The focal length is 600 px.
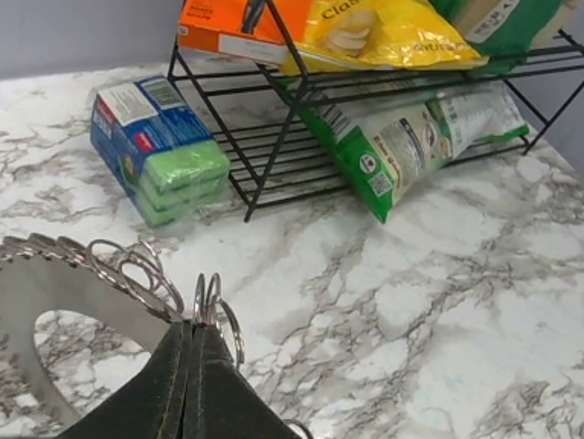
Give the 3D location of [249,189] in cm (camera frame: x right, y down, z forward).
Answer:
(-4.3, -2.9, 59.3)

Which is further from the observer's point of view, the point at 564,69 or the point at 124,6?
the point at 564,69

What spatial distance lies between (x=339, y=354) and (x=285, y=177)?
20.2cm

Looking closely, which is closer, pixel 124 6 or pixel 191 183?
pixel 191 183

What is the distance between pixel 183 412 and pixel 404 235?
569 mm

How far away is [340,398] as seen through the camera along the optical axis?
49.0 centimetres

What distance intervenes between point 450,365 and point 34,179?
41.4 cm

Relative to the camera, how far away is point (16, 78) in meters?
0.596

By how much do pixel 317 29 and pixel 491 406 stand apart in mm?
365

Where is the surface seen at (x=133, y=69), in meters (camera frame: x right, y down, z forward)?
(-0.180, -0.170, 0.671)

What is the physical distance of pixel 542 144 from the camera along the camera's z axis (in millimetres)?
848

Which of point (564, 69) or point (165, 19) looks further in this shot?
point (564, 69)

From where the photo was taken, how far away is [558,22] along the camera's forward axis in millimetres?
663

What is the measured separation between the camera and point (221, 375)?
10.4 cm

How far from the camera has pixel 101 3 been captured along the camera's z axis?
1.962 ft

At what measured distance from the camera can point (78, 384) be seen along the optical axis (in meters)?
0.419

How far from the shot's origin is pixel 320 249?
589 millimetres

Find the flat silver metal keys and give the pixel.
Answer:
(41, 288)
